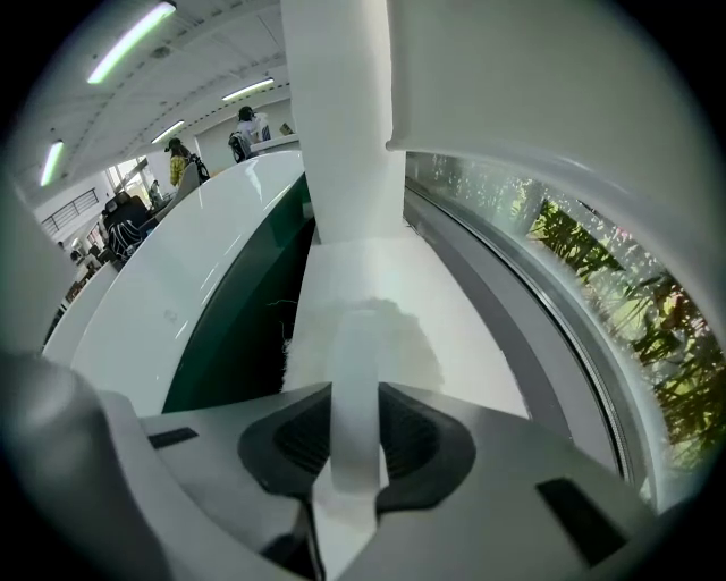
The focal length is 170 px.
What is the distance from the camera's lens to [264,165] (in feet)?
1.974

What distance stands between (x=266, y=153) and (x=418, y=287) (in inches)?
52.56

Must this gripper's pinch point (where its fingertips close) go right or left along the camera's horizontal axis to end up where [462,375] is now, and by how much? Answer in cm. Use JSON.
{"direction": "right", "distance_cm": 11.2}

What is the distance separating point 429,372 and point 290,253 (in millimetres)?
363

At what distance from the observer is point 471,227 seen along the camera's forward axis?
0.298m

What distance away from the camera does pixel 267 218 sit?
0.830 feet

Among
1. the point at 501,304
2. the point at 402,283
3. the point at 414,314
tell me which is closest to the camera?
the point at 501,304

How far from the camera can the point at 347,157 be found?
0.260 meters

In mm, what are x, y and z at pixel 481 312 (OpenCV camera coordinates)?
(158, 24, 201)

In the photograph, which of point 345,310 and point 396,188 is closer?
point 345,310

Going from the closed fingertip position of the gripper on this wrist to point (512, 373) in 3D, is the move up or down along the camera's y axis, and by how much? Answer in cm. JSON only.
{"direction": "down", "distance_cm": 3.5}

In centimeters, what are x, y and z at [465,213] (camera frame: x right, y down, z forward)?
(24.9, -19.4, 35.7)

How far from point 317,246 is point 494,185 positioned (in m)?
0.453

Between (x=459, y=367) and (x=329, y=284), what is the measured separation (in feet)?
0.702

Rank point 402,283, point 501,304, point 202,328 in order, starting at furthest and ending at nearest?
point 402,283 > point 501,304 > point 202,328

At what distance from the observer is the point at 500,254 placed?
229mm

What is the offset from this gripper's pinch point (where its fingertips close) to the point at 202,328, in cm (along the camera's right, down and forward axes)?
(-15.8, -1.8, 3.2)

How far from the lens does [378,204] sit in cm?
32.6

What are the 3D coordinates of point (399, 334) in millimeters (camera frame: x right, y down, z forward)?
(45, 47, 199)

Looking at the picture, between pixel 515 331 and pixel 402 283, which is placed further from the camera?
pixel 402 283

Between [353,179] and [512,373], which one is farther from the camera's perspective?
[353,179]

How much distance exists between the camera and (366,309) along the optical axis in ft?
0.755

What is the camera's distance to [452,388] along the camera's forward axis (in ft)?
0.496

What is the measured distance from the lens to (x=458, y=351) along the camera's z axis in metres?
0.176

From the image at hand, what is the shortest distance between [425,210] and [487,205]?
169mm

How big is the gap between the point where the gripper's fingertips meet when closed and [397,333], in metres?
0.107

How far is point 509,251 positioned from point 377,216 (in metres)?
0.261
